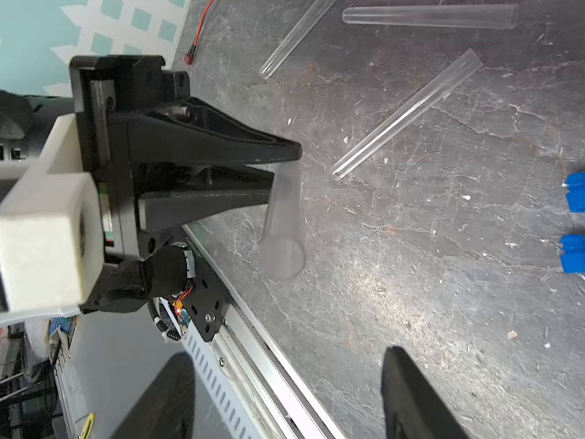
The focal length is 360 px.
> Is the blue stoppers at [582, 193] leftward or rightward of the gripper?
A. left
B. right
B.
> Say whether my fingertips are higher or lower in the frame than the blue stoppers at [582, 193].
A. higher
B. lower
B.
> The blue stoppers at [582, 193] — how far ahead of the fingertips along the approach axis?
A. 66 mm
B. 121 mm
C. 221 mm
B.
